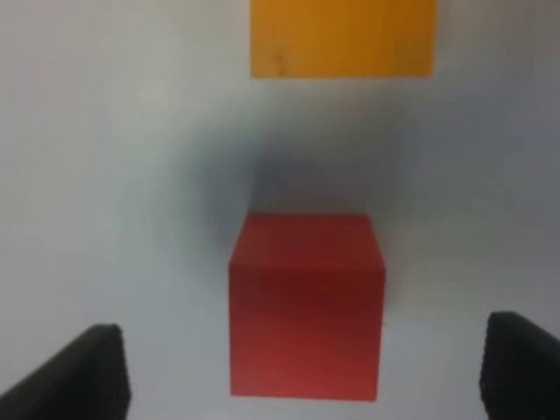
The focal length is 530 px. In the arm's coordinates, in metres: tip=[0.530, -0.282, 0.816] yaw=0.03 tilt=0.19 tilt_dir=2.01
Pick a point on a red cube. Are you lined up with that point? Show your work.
Red cube: pixel (308, 273)
Spot straight below the gripper: (293, 327)
Offset right in the picture ≈ 0.002 m
Offset up in the picture ≈ 0.015 m
Picture right, in the arm's axes = (cos(yaw), sin(yaw)) = (cos(0.03), sin(0.03)) = (1.000, 0.030)
Picture up, in the arm's axes = (-sin(yaw), cos(yaw)) = (-0.030, 1.000)
Move = offset right × picture right + offset up × picture up = 0.002 × (1.000, 0.030) + 0.015 × (-0.030, 1.000) = (0.002, 0.015) m
Target = tip + move = (0.530, -0.282) + (0.002, 0.015) = (0.532, -0.267) m
Distance to move = √(0.002² + 0.015²) = 0.015 m
Lined up (within 0.02 m)? 0.015 < 0.02, so yes
